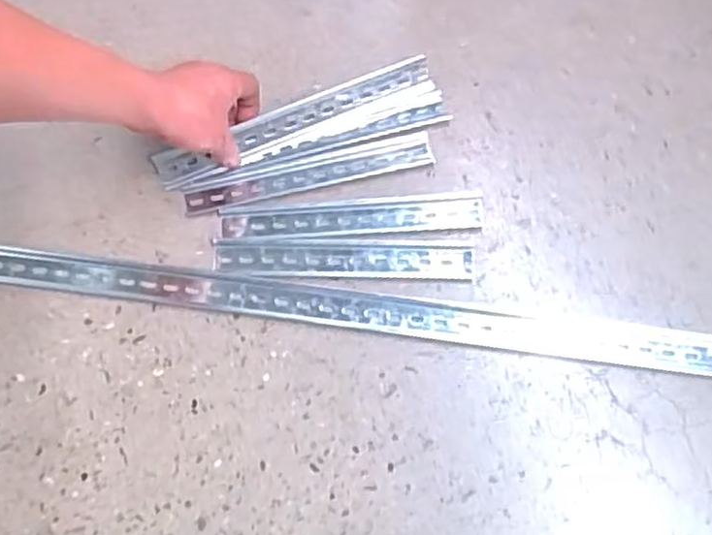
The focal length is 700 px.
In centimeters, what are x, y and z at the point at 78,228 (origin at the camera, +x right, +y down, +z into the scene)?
(-25.6, -3.6, 64.0)

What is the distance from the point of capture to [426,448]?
569mm

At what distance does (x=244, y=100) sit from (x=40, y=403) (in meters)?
0.32

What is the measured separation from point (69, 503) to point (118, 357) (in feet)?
0.40

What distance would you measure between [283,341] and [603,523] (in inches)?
11.74

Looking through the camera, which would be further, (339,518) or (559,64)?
(559,64)

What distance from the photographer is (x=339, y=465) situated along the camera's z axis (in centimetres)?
56.5

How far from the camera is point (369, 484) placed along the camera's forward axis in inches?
22.05

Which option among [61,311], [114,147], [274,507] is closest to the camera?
[274,507]

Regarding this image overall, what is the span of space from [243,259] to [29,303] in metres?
0.19

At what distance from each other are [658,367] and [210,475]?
38.6 centimetres

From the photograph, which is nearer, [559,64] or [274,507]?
[274,507]

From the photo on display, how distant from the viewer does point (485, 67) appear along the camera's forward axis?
2.313 ft

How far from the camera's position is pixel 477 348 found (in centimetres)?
60.1

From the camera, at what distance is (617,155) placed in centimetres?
67.3

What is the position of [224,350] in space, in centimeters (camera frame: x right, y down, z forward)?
(-11.3, 7.1, 59.8)

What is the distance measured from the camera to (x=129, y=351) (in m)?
0.60

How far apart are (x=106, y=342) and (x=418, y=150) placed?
334 millimetres

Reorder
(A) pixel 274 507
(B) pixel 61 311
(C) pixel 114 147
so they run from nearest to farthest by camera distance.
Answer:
(A) pixel 274 507
(B) pixel 61 311
(C) pixel 114 147

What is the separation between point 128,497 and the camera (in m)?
0.55

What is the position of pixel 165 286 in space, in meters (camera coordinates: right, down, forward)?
(-0.169, 0.017, 0.616)

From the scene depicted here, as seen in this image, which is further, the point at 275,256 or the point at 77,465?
the point at 275,256

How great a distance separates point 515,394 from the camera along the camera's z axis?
589mm
